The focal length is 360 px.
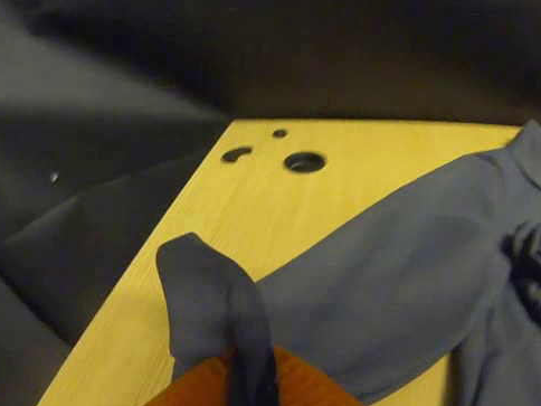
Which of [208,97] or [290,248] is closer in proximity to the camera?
[290,248]

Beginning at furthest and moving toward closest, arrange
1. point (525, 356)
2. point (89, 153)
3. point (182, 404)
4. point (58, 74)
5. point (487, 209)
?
point (89, 153)
point (58, 74)
point (487, 209)
point (525, 356)
point (182, 404)

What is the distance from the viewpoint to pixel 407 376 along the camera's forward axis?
0.19m

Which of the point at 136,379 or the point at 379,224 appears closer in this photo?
the point at 136,379

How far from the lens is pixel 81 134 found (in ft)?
1.56

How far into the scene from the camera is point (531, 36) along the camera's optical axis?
0.31 m

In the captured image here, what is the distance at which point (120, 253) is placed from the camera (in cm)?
57.3

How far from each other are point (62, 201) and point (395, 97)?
20.80 inches

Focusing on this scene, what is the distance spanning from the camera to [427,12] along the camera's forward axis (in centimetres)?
33.3

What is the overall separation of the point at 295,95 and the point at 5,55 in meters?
0.44

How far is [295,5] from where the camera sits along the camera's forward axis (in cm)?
36.1

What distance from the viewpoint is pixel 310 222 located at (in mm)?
356

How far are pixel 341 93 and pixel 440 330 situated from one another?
0.38m

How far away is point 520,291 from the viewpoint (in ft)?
0.74

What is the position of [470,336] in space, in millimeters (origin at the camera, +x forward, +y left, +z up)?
(208, -141, -106)

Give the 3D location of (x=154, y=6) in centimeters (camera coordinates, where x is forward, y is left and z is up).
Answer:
(37.3, 14.4, 28.3)

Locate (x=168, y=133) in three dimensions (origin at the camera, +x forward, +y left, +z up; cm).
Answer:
(53.3, 15.9, 12.3)

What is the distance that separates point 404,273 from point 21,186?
0.52 m

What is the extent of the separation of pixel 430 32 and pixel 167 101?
0.39 m

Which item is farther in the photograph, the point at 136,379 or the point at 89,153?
the point at 89,153

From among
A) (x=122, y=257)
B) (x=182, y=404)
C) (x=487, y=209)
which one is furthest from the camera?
(x=122, y=257)

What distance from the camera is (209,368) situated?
122mm

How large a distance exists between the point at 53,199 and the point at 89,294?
0.664 ft
